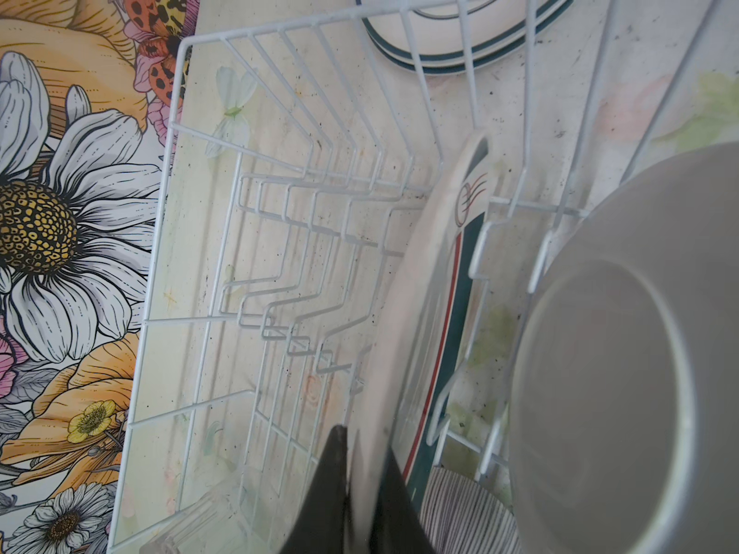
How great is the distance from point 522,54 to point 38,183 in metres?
0.500

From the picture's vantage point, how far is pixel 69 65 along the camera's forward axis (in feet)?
1.080

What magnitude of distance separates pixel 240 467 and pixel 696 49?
486 mm

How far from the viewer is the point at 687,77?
0.560 ft

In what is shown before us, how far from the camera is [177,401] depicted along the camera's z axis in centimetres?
42.0

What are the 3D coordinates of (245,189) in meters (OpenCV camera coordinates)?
(-0.143, -0.094, 0.350)

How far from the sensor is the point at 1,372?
364mm

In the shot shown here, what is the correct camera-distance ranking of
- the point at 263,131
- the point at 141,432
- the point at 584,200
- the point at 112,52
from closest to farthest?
the point at 584,200 < the point at 263,131 < the point at 112,52 < the point at 141,432

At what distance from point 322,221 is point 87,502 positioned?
609mm

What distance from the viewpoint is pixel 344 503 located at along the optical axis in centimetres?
7.0

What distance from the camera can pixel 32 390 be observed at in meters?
0.395

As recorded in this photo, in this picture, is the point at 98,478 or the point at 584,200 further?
the point at 98,478

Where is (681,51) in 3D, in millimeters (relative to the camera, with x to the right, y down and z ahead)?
(170, -114, 172)

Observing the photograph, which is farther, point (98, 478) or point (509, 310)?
point (98, 478)

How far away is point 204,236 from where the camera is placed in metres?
0.389

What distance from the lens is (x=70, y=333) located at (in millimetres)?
409

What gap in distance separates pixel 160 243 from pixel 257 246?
0.668 ft
